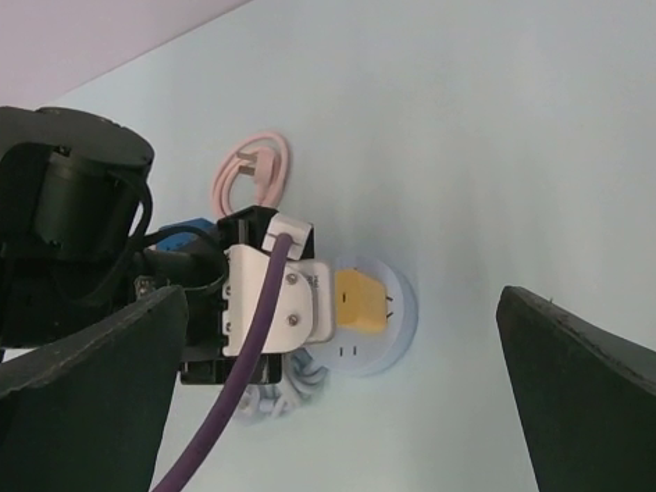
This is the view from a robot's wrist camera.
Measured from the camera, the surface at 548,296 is 418mm away.
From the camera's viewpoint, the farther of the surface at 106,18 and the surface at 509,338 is the surface at 106,18.
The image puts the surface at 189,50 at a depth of 746mm.
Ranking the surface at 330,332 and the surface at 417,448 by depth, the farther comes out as the surface at 417,448.
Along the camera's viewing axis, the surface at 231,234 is 338mm out.
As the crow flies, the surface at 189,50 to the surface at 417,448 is 578mm.
